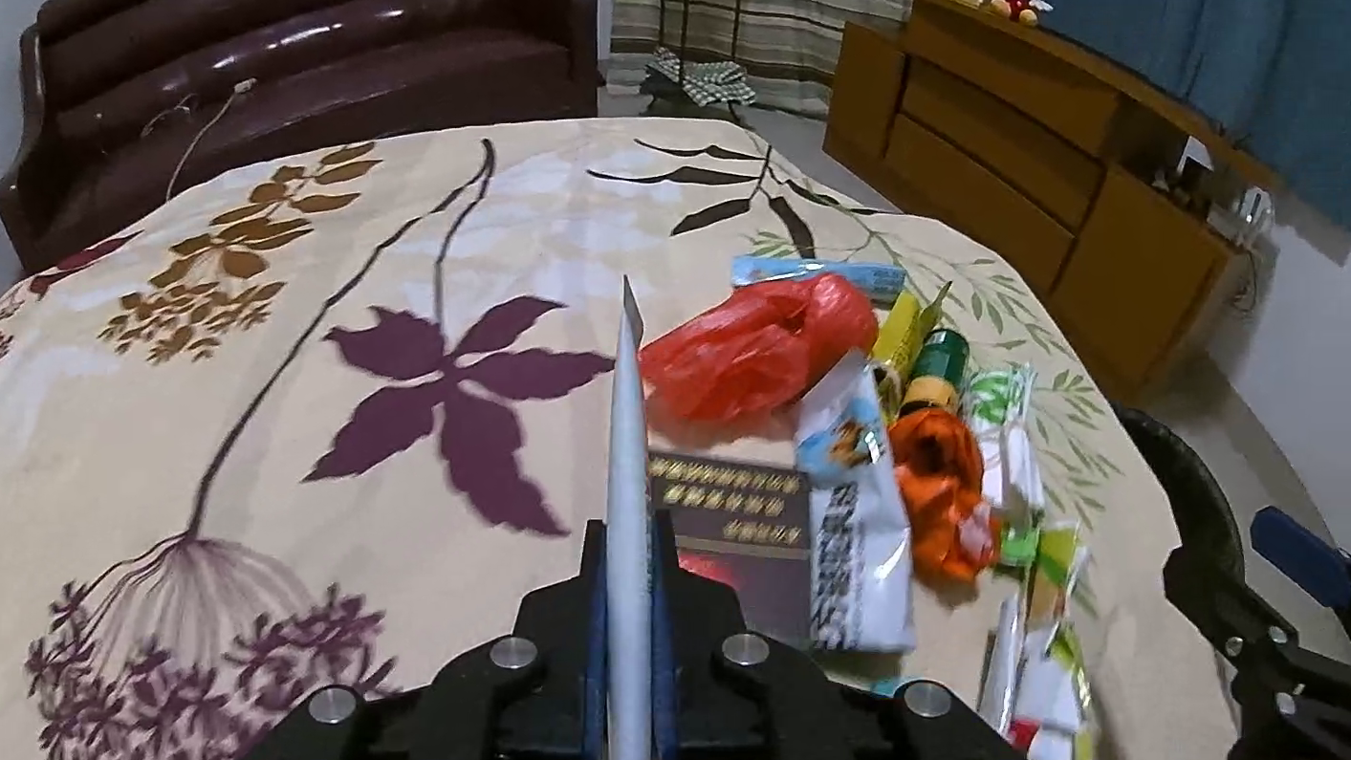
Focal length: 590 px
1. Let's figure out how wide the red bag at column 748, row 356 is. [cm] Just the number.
4.3
